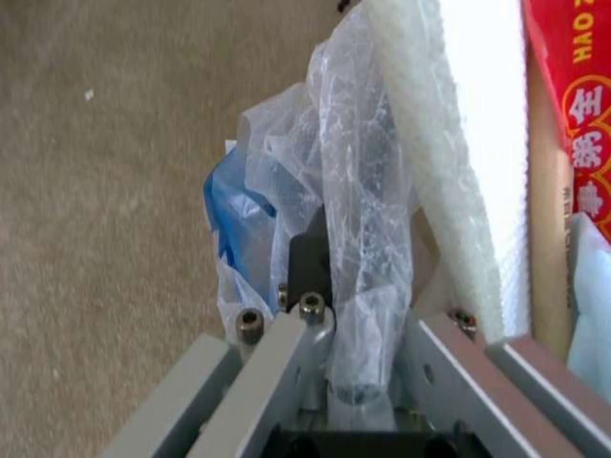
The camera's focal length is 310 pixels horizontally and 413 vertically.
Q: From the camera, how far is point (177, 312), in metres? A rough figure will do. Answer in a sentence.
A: Along the camera's viewing axis, point (177, 312) is 0.39 m out.
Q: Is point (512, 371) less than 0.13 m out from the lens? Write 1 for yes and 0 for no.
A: 1
